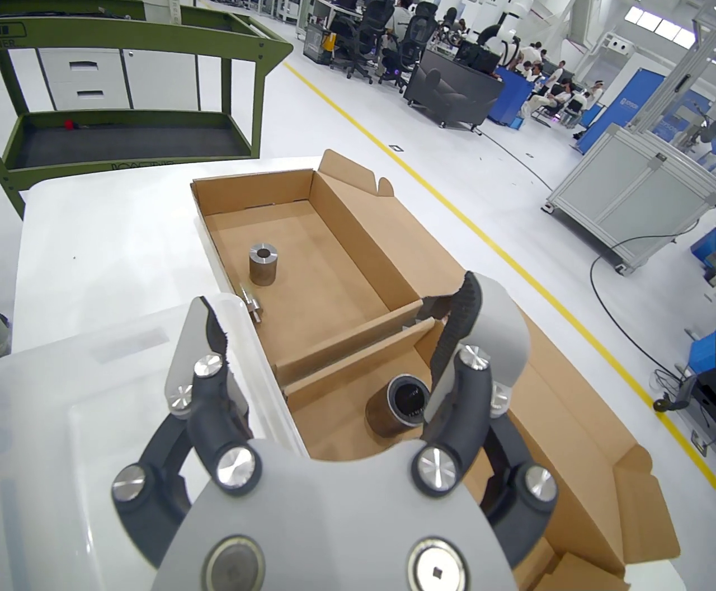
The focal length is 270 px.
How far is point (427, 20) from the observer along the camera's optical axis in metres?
3.359

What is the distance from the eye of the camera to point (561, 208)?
2.397 m

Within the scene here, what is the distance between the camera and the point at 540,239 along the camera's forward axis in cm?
210.1

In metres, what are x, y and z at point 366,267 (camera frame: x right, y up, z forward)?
(0.026, 0.028, 0.440)

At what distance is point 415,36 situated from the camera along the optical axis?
3488 mm

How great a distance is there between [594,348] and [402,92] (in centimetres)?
420.3

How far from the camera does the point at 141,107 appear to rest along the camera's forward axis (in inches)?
58.40

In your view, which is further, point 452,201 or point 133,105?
point 452,201

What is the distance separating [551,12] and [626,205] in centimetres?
479.7

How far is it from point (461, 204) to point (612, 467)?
1.974 meters

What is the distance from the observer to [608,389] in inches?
49.44

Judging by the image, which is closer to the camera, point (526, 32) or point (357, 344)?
point (357, 344)

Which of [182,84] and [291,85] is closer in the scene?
[182,84]

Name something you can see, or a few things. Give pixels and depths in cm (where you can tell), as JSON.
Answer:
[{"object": "steel bushing", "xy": [263, 262], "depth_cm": 35.4}, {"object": "dark sleeve", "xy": [400, 406]}]

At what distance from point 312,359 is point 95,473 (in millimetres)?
224

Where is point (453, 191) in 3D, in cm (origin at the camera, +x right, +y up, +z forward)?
(84.0, 75.9, 217.0)

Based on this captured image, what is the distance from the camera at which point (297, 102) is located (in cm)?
247.8

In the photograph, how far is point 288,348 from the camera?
13.49 inches
